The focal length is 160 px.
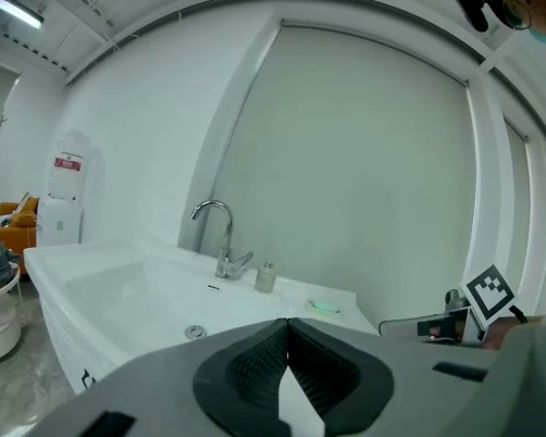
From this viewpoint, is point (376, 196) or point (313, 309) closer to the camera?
point (313, 309)

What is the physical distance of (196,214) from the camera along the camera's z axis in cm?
49.0

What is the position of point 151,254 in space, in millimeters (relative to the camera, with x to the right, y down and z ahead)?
(-507, 138, 591)

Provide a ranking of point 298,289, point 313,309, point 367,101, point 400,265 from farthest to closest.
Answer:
point 367,101
point 400,265
point 298,289
point 313,309

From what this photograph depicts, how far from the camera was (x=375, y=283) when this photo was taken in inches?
26.29

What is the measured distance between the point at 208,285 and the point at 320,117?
0.932 meters

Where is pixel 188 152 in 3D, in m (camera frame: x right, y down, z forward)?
(-0.379, -0.303, 0.690)

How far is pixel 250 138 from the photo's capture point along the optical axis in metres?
0.830

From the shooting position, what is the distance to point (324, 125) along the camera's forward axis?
0.783m

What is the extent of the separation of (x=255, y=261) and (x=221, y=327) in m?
0.343

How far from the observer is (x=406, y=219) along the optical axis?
68.0 centimetres

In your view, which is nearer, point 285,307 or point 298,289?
point 285,307

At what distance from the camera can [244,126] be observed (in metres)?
0.845

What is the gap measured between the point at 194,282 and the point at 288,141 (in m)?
0.753

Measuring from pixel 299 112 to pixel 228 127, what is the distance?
381 millimetres

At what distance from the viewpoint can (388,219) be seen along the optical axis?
27.25 inches

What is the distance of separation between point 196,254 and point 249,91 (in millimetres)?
953

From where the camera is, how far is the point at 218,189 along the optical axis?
82.3 centimetres

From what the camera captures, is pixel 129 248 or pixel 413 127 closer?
pixel 129 248

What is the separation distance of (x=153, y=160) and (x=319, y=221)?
864 mm

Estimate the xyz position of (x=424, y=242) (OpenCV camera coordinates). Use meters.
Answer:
(0.787, 0.105, 0.653)

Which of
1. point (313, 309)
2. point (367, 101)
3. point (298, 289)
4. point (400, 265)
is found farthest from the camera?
point (367, 101)

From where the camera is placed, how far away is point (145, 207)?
70.3 cm
